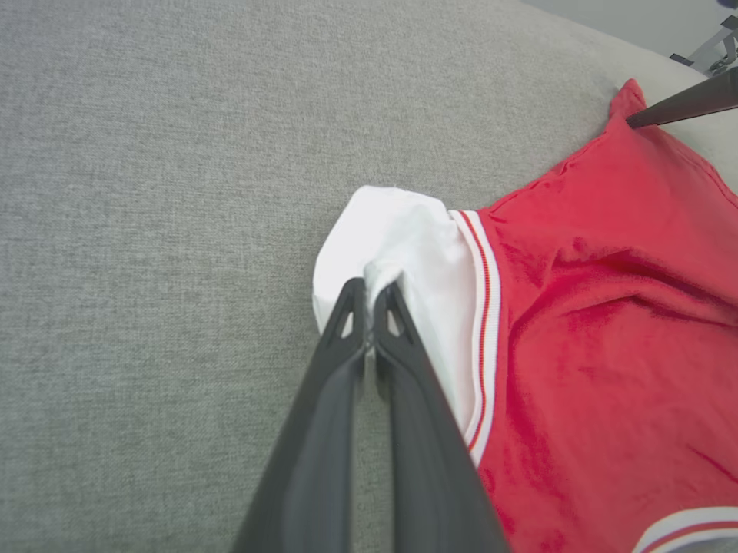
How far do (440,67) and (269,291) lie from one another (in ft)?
0.646

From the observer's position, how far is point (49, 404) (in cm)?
12.1

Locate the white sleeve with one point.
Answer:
(403, 246)

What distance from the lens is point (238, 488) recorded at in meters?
0.135

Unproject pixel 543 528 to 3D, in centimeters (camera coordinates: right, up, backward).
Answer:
(7.6, -11.1, -16.6)

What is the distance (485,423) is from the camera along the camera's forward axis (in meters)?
0.162

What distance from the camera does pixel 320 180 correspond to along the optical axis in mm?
182

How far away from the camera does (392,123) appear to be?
212 mm

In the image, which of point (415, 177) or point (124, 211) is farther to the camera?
point (415, 177)

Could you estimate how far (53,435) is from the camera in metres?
0.119

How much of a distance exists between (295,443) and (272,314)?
0.320 ft

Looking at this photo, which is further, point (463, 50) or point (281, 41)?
point (463, 50)

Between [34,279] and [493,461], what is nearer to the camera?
[34,279]

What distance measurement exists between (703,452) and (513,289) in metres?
0.148

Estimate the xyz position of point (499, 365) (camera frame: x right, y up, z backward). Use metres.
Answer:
(0.059, -0.040, -0.172)

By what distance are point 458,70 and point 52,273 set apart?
0.259 metres

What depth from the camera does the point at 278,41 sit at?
20.7cm

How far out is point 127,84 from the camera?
6.50 inches
